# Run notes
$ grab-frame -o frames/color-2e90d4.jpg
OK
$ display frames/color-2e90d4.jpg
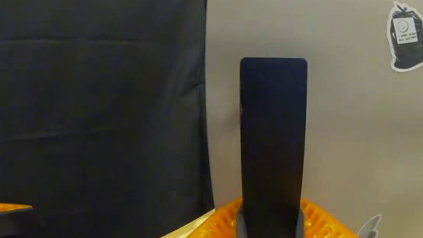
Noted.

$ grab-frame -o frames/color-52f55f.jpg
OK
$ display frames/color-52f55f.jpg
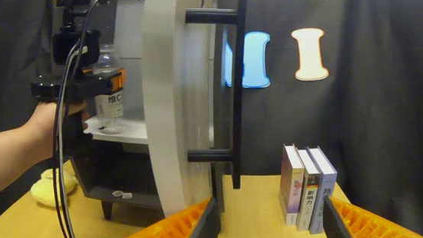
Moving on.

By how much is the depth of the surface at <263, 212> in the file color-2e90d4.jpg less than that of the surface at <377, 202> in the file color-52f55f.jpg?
25.6 inches
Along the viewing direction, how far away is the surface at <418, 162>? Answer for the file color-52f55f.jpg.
24.6 inches
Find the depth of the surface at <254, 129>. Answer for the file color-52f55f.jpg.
40.2 inches
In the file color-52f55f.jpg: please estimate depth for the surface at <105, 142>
25.6 inches
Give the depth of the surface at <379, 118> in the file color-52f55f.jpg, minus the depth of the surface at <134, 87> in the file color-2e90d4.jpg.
7.4 inches
